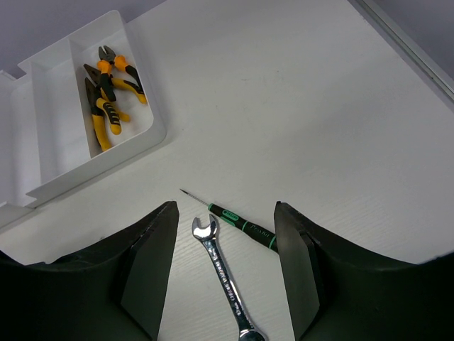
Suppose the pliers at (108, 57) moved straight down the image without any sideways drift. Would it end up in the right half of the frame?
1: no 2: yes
1
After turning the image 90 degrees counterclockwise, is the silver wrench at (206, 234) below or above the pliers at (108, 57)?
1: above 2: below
1
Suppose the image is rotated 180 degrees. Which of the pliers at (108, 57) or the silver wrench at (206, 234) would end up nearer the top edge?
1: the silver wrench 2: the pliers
1
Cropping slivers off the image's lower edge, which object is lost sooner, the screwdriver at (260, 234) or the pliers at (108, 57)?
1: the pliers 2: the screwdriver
2
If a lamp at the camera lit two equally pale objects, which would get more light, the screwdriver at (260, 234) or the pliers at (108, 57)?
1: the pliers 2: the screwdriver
2
